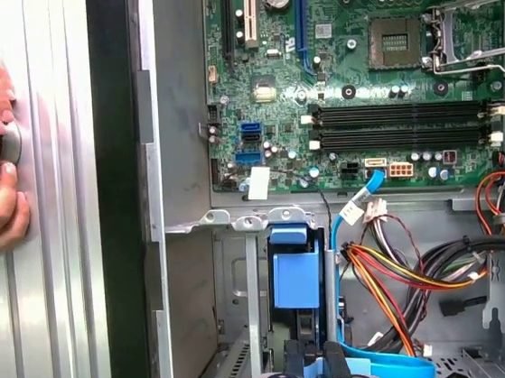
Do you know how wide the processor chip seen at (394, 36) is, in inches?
1.6 in
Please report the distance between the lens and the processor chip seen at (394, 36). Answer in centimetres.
28.9 cm
